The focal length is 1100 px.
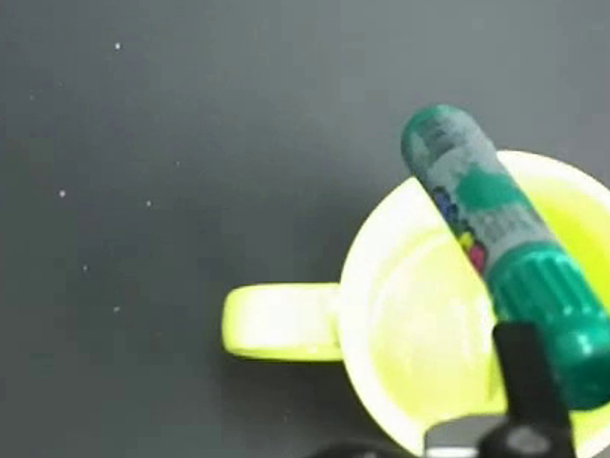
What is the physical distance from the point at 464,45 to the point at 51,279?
168 mm

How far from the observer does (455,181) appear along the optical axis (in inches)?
8.61

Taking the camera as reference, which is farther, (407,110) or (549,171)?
(407,110)

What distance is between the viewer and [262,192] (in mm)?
391

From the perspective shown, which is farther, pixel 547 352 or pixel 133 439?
pixel 133 439

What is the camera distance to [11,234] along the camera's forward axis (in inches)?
15.58

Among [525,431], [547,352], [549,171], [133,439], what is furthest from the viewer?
[133,439]

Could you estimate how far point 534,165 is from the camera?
28.8cm

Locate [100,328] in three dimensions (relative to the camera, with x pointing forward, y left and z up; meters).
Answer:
(0.388, 0.070, -0.035)

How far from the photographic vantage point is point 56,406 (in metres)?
0.385

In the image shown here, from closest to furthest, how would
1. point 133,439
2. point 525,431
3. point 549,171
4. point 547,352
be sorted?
point 525,431
point 547,352
point 549,171
point 133,439

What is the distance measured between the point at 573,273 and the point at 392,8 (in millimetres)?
234

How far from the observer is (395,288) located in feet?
1.214

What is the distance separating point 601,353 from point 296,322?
0.143 m

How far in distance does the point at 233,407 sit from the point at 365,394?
0.350 ft

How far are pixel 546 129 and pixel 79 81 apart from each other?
167mm

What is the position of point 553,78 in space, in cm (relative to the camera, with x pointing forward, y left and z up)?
(38.9, -8.9, 5.4)

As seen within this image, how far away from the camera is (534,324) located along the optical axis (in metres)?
0.164

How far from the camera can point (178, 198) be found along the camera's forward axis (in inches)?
15.49

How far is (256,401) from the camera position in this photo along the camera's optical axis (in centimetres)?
38.0

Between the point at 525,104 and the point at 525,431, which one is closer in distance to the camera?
the point at 525,431

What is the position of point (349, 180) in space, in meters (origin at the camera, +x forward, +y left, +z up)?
(0.390, -0.016, 0.017)
